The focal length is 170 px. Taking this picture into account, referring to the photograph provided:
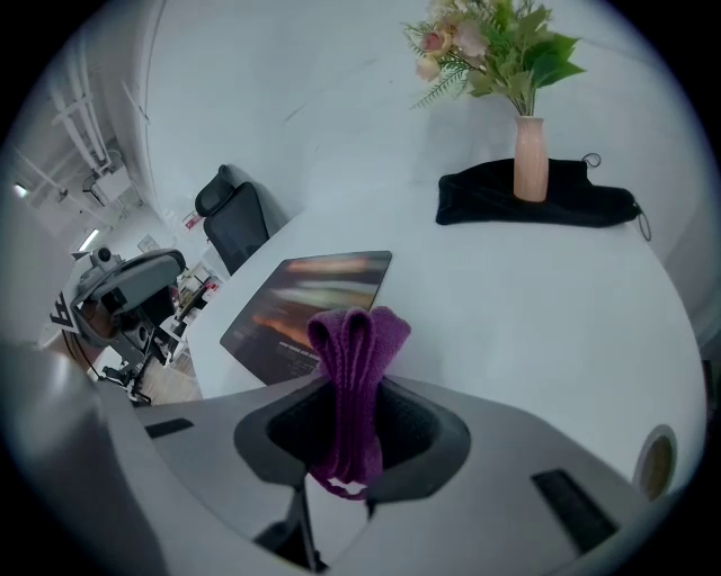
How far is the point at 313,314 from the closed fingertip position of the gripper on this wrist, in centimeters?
10.3

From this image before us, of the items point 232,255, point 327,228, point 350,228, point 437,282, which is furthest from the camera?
point 232,255

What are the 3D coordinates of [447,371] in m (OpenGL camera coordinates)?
(0.068, -0.063, -0.114)

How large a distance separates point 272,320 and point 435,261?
0.227 meters

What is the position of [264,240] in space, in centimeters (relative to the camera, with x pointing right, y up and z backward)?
(-46.5, 24.4, -76.0)

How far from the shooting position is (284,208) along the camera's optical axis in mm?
690

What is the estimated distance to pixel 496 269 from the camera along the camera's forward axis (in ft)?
0.497

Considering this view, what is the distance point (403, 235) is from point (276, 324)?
0.222 metres

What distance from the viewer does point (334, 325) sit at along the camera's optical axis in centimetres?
9.5

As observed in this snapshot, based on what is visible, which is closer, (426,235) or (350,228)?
(426,235)

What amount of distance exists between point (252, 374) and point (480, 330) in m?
0.242

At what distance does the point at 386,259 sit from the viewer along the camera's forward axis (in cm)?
21.9

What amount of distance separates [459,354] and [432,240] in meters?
0.157

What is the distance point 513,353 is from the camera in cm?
10.0

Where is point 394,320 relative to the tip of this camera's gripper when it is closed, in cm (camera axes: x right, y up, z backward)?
(3.0, 3.3, 0.0)

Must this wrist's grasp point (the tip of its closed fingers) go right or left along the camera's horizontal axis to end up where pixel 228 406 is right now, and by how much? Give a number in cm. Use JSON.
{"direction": "left", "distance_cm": 5.0}

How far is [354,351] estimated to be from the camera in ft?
0.299

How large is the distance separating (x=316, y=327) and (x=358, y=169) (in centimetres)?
49.7

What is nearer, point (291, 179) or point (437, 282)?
point (437, 282)

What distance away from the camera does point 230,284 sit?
1.362 ft

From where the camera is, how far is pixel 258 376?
0.166 meters

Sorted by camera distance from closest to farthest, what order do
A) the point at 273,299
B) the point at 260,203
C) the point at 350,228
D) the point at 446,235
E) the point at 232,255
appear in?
the point at 446,235 < the point at 273,299 < the point at 350,228 < the point at 260,203 < the point at 232,255

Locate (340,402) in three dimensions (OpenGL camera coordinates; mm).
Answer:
(-10, -64, -86)

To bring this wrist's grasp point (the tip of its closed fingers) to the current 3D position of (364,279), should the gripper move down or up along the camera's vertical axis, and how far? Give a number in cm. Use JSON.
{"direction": "up", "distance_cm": 6.5}

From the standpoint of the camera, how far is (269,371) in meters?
0.164

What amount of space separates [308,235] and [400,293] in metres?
0.310

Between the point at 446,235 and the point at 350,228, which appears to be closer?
the point at 446,235
